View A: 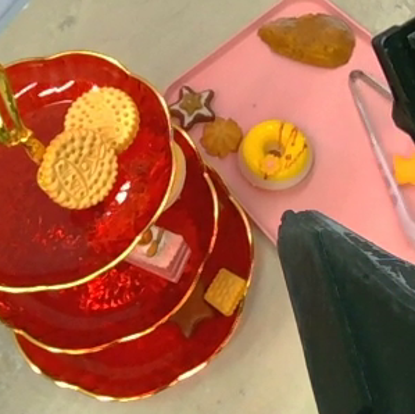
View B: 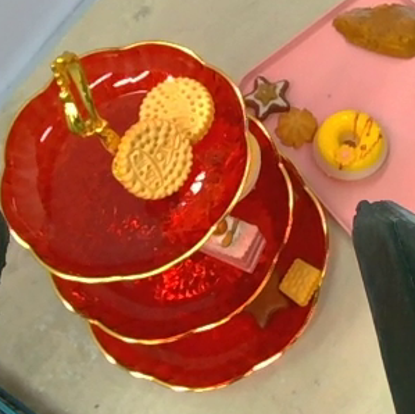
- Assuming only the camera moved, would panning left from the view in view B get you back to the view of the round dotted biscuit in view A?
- no
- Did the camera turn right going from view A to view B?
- no
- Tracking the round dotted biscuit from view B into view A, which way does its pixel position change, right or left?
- left
